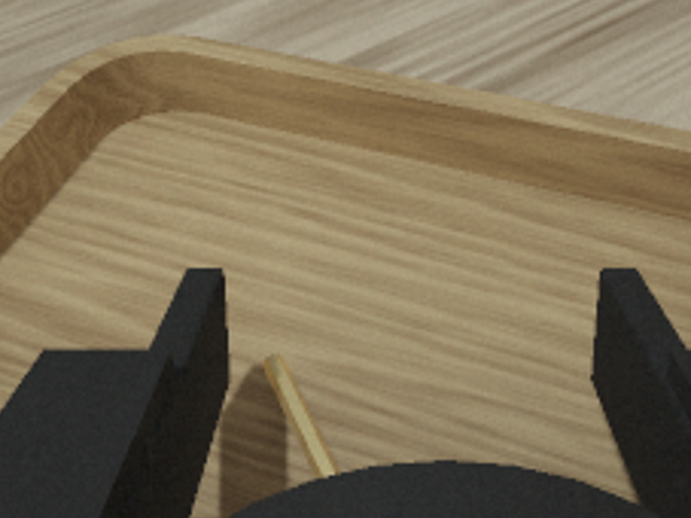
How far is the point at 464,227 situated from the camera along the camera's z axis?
7.66 inches

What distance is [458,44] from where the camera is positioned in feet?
0.79

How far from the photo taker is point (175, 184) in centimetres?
21.0

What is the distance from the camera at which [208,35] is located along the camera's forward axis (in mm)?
253

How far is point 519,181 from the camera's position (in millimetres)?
201
